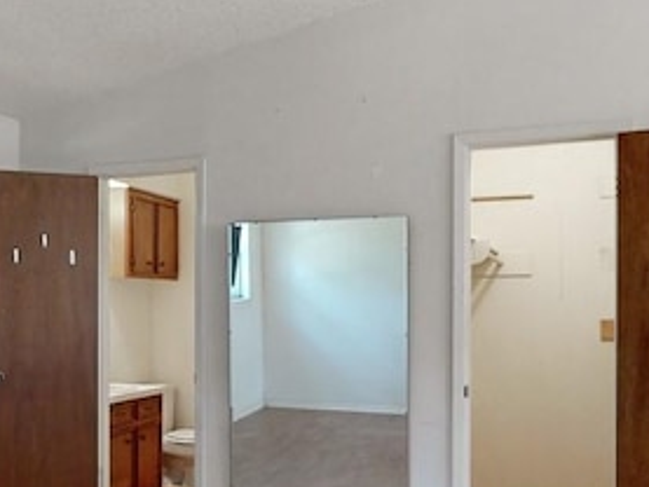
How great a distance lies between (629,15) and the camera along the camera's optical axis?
371cm

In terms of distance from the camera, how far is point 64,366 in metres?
4.14

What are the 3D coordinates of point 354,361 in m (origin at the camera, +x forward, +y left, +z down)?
(3.90, -0.14, 0.58)

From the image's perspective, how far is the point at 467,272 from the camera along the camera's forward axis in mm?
3780

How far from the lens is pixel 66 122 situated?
14.4 ft

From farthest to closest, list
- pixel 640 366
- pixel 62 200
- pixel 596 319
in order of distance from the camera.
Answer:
1. pixel 596 319
2. pixel 62 200
3. pixel 640 366

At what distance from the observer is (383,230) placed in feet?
12.6

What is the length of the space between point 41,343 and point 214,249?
1.09m

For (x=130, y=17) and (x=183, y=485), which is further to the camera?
(x=183, y=485)

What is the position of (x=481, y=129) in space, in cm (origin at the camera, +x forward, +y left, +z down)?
(380, -66, -49)

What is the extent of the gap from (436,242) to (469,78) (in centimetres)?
74

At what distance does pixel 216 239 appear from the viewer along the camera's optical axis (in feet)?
13.4

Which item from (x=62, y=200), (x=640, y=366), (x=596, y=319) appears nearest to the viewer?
(x=640, y=366)

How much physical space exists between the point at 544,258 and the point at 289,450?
2154mm

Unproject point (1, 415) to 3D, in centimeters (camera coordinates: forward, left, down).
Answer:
(391, 172, 91)

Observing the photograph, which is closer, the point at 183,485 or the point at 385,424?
the point at 385,424

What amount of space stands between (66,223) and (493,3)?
2.35 metres

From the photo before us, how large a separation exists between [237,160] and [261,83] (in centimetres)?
40

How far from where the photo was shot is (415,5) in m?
3.93

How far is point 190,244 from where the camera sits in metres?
5.85

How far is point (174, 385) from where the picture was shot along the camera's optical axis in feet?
18.8

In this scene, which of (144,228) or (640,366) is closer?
(640,366)

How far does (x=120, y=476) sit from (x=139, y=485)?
9.9 inches
